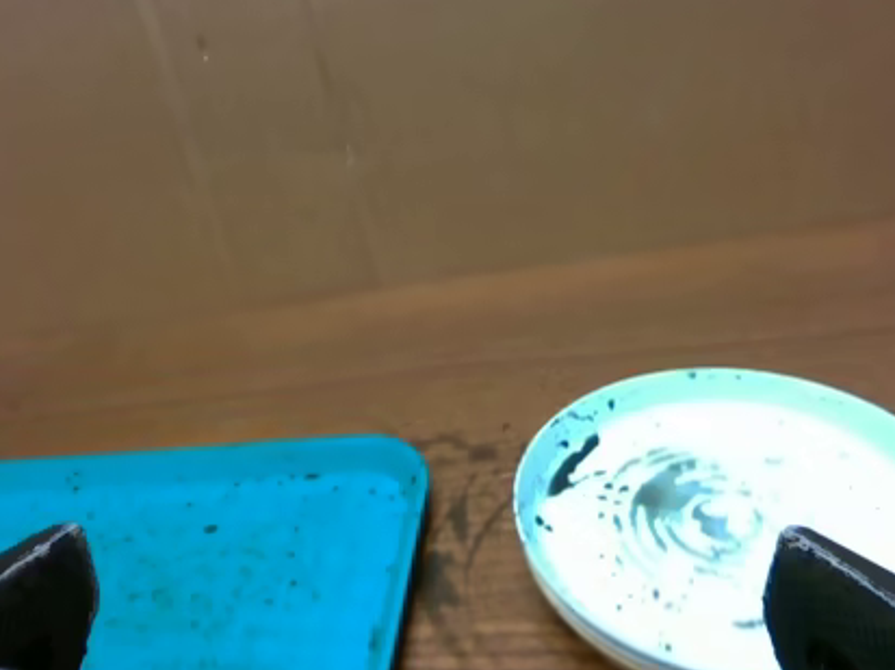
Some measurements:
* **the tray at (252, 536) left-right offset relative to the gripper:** 3.7 in to the left
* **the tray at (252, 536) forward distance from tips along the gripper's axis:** 8.5 in
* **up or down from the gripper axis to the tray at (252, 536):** down
